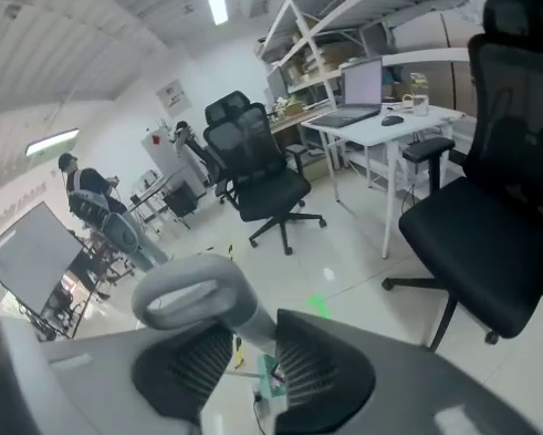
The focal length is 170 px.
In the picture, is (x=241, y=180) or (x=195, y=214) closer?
(x=241, y=180)

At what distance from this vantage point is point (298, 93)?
229.6 cm

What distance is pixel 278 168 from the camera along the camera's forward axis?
1396 millimetres

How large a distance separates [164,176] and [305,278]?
311.3cm

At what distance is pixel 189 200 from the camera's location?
2765mm

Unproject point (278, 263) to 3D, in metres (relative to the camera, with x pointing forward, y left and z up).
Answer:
(1.246, -0.054, -0.354)

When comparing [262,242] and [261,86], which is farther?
[261,86]

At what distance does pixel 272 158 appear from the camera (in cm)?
135.7

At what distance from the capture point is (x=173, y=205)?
8.706ft

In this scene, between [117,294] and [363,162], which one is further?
[117,294]

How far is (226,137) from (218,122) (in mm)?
137

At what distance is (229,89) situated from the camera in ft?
8.737

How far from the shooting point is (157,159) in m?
2.638

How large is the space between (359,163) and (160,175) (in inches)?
143.02

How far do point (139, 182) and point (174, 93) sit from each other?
180.0cm

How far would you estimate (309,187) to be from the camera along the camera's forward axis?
106.6 centimetres

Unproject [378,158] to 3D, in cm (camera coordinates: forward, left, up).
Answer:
(141.0, -100.3, 55.4)
